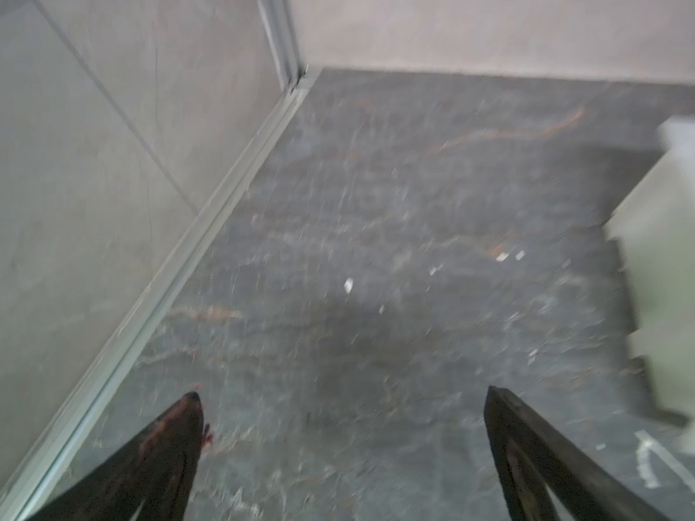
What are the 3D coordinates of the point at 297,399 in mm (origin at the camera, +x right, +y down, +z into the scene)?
(-35, 91, 210)

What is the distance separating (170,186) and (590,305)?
41.1 centimetres

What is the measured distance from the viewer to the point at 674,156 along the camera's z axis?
177 mm

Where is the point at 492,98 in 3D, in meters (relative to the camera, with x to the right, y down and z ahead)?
(0.177, -0.186, 0.349)

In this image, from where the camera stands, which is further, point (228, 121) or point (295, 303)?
point (228, 121)

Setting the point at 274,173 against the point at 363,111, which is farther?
the point at 363,111

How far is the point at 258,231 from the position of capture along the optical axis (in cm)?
29.1

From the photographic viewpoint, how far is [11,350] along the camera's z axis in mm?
231

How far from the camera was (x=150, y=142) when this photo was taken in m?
0.296

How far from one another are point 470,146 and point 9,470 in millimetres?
498

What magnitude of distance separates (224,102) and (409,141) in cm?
24.6

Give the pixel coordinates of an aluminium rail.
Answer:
(183, 266)

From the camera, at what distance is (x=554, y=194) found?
0.878ft

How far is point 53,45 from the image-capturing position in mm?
213

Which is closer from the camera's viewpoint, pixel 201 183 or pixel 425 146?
pixel 425 146

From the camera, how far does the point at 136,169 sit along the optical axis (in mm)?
290

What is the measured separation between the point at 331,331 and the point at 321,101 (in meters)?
0.305

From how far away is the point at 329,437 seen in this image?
0.643 ft
